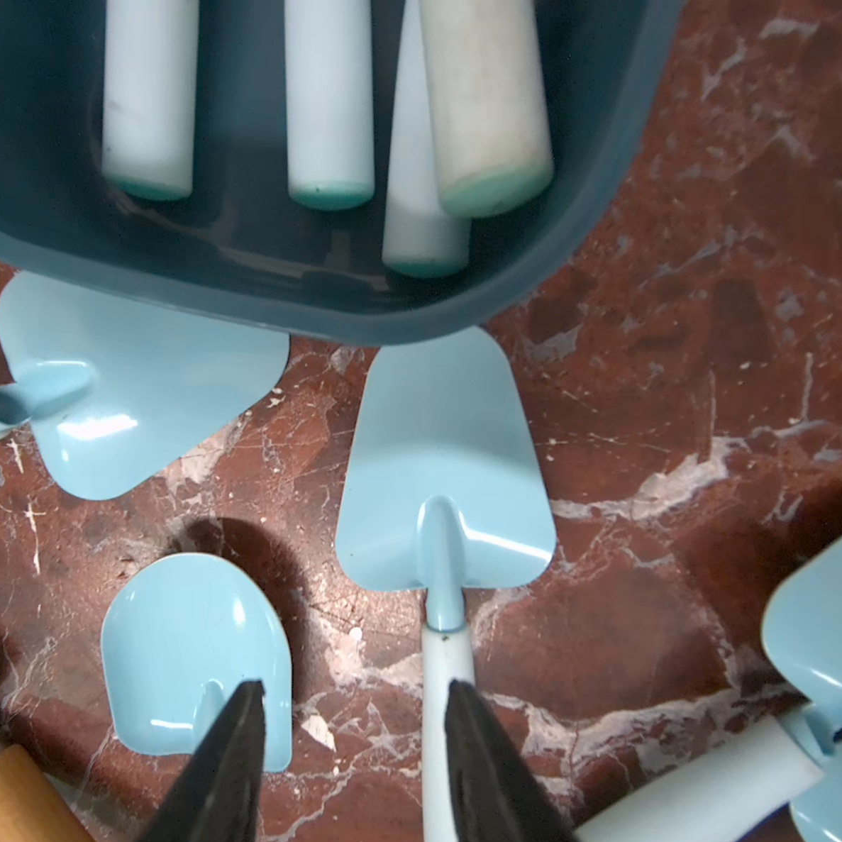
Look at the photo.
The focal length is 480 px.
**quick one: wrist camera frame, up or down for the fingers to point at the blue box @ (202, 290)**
Up.

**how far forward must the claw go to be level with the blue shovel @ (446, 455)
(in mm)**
76 millimeters.

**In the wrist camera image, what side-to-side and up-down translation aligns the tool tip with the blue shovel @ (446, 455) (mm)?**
Right: 29 millimeters, then up: 9 millimeters.

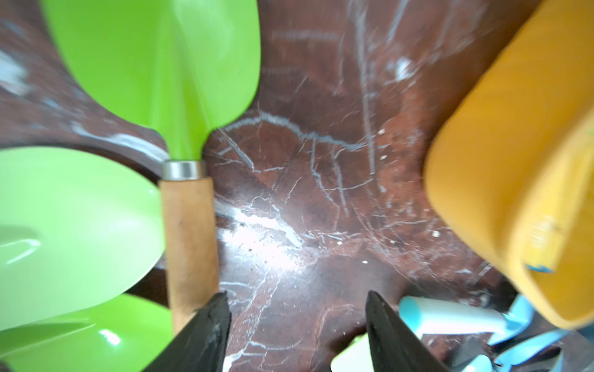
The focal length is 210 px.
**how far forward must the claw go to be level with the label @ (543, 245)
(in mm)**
40 millimeters.

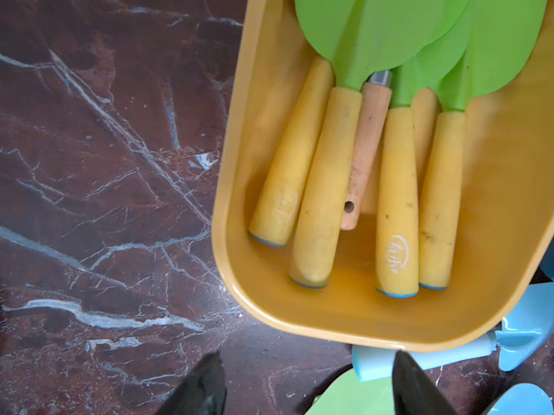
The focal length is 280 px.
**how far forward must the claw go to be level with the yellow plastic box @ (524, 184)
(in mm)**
85 millimeters.

